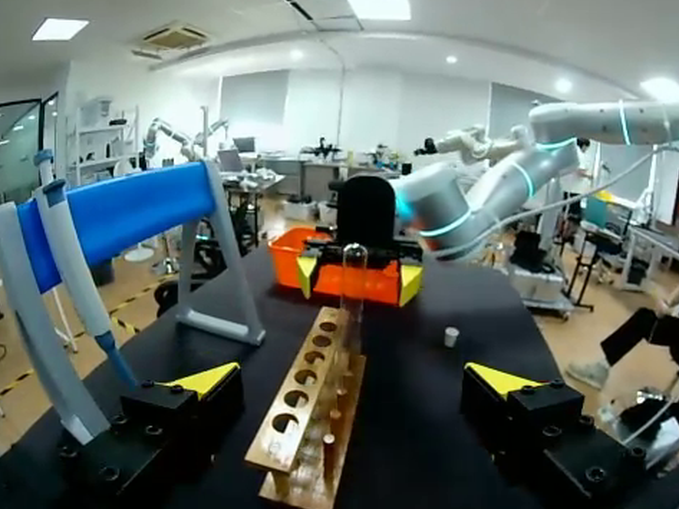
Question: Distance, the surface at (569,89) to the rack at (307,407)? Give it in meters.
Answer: around 5.41 m

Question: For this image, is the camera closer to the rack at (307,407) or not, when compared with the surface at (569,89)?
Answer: yes

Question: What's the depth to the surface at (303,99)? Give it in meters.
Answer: around 5.18 m

